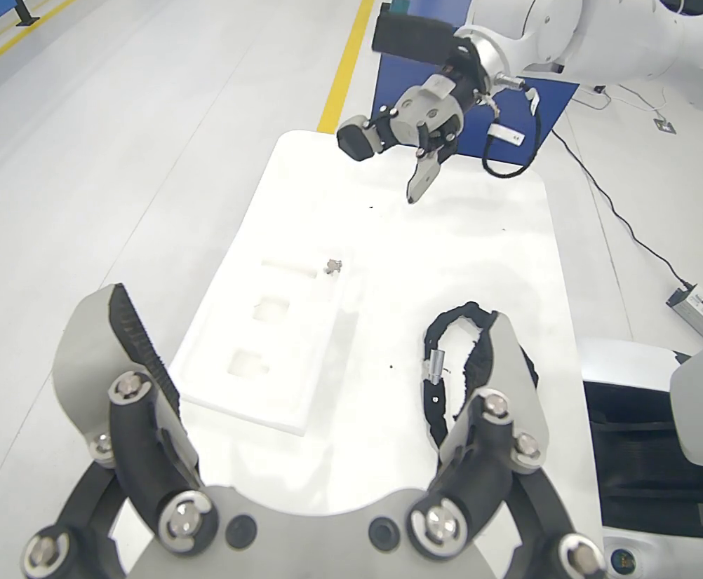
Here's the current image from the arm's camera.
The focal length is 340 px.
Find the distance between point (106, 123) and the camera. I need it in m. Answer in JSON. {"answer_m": 1.621}
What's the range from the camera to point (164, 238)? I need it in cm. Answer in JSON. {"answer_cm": 128.7}
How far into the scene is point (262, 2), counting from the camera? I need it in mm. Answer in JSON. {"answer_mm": 2486}
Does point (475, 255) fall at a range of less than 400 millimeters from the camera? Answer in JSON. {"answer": false}
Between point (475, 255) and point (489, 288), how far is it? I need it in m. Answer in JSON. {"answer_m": 0.072}
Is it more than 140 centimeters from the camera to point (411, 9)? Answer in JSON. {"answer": false}
